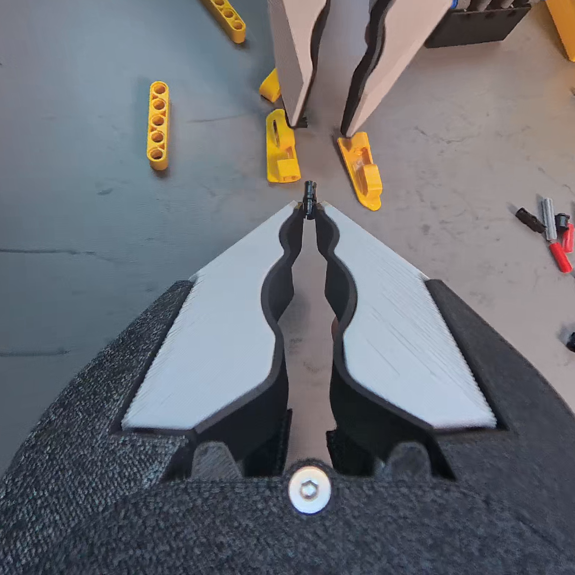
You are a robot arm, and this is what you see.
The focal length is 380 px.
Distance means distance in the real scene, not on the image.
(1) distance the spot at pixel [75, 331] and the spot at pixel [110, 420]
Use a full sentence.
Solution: Taking depth into account, the spot at pixel [75, 331] and the spot at pixel [110, 420] are 0.093 m apart.
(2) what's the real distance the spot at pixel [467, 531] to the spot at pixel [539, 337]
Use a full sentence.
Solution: The spot at pixel [539, 337] lies at a distance from the spot at pixel [467, 531] of about 0.163 m.
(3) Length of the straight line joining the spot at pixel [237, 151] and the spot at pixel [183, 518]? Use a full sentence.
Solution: The segment joining the spot at pixel [237, 151] and the spot at pixel [183, 518] has a length of 0.151 m.
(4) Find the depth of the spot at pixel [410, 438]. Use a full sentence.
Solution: The camera sees the spot at pixel [410, 438] at a depth of 0.066 m.
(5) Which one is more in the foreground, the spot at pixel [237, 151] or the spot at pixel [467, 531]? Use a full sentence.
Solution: Of the spot at pixel [467, 531] and the spot at pixel [237, 151], the one nearer the lens is the spot at pixel [467, 531].
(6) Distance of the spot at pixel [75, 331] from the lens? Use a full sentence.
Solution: The camera's distance to the spot at pixel [75, 331] comes out to 0.149 m.
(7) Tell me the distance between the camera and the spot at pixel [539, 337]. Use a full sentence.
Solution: The camera sees the spot at pixel [539, 337] at a depth of 0.179 m.
